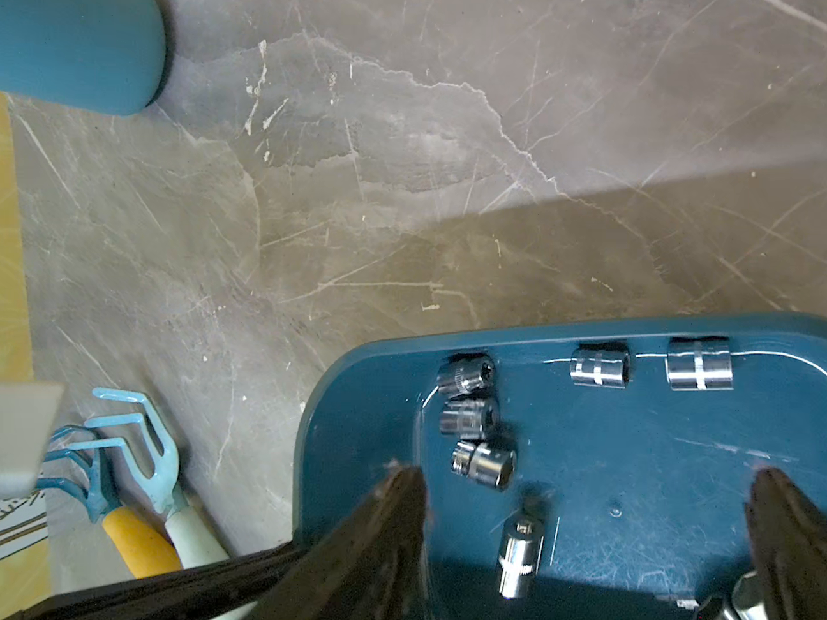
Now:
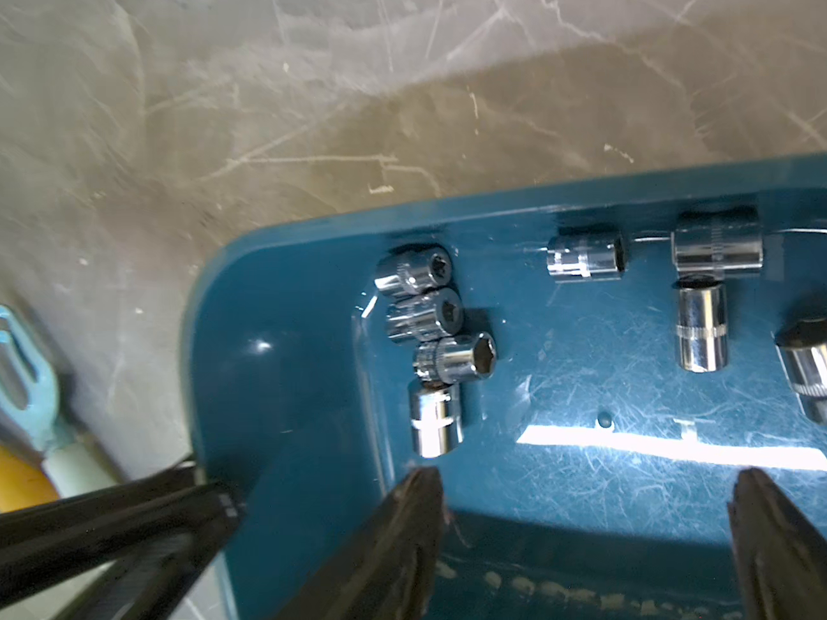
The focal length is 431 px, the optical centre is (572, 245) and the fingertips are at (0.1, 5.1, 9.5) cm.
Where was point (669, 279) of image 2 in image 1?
[664, 388]
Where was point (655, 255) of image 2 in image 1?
[653, 368]
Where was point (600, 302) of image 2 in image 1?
[610, 405]
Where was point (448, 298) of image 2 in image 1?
[489, 405]
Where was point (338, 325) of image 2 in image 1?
[406, 417]
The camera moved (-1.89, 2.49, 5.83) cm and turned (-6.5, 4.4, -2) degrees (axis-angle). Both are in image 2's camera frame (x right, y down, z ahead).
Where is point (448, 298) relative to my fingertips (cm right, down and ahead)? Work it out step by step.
Match in image 1: (489, 405)
Lens distortion: small, but non-square pixels can throw off triangulation
Depth by eye ≈ 17.0 cm
Right of the camera ≈ -4.9 cm
Down from the camera ≈ 1.9 cm
Offset = (right, down, depth) − fingertips = (-4.9, 1.9, 17.0) − (0.1, 5.1, 9.5) = (-5.0, -3.2, 7.5) cm
Is that point where the fingertips would close? no
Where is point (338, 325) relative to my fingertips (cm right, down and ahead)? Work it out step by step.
Match in image 1: (406, 417)
Lens distortion: small, but non-square pixels can throw off triangulation
Depth by eye ≈ 18.2 cm
Right of the camera ≈ -9.9 cm
Down from the camera ≈ 3.2 cm
Offset = (right, down, depth) − fingertips = (-9.9, 3.2, 18.2) − (0.1, 5.1, 9.5) = (-10.0, -1.9, 8.7) cm
Is that point where the fingertips would close? no
